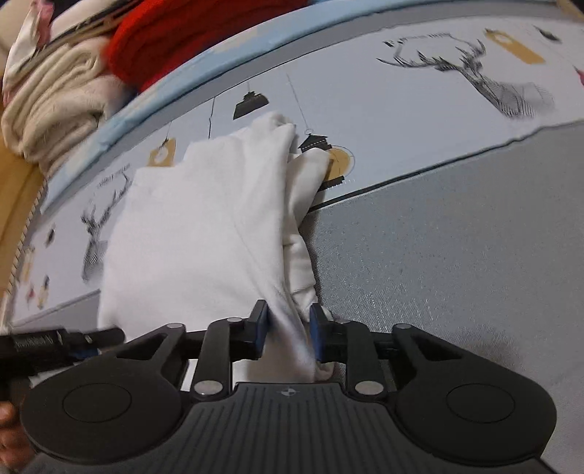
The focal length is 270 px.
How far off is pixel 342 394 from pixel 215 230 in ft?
0.484

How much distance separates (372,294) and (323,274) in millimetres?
41

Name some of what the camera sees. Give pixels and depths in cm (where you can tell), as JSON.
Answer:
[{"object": "red cloth", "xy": [190, 32], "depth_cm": 51.4}, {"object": "cream blanket", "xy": [54, 109]}]

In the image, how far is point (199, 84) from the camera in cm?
48.7

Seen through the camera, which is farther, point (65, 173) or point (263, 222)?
point (65, 173)

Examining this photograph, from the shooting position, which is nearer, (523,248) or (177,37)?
(523,248)

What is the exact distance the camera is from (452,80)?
0.783ft

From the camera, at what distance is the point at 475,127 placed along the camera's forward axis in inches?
7.98

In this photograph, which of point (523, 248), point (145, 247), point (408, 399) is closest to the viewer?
point (408, 399)

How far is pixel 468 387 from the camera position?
50mm

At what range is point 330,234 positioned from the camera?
21.6 centimetres

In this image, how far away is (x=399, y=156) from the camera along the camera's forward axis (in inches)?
8.78

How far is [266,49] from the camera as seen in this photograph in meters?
0.443

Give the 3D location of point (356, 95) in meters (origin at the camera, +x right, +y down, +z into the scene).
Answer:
(0.080, -0.178, 0.282)

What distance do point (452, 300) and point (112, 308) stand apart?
26.1 cm

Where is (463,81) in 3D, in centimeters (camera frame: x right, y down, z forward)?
(20.8, -19.7, 23.3)

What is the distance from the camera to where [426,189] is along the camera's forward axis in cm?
19.9

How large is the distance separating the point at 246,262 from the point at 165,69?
733mm
